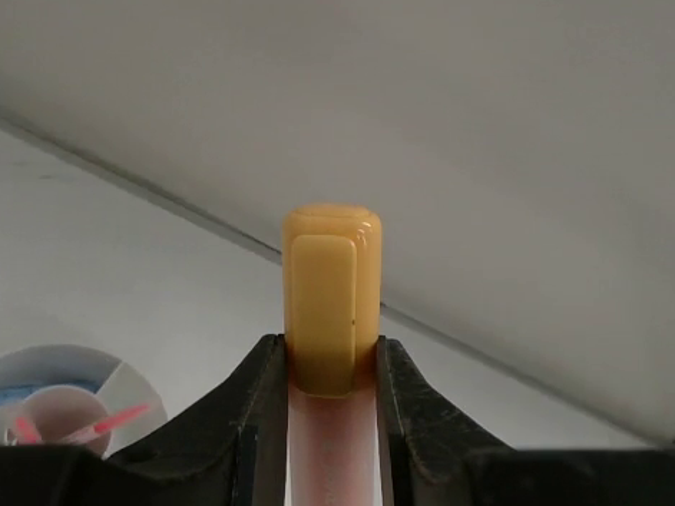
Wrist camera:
Question: Determine whether the spot at pixel 642,48 or the spot at pixel 336,69 is closer to the camera. Answer in a sentence.
Answer: Looking at the spot at pixel 642,48 and the spot at pixel 336,69, what sits nearer the lens is the spot at pixel 642,48.

Question: Which has the larger depth value, the spot at pixel 207,53 or the spot at pixel 214,237? Answer in a sentence.
Answer: Between the spot at pixel 207,53 and the spot at pixel 214,237, the greater distance from the camera belongs to the spot at pixel 214,237.

Question: how far away is the spot at pixel 338,27 from the camera in this shot
Measure in mm. Answer in a sentence.
Answer: The spot at pixel 338,27 is at a depth of 472 millimeters.

Question: Depth reading at the spot at pixel 3,334 in mm? Answer in a sentence.
Answer: The depth of the spot at pixel 3,334 is 482 millimeters.

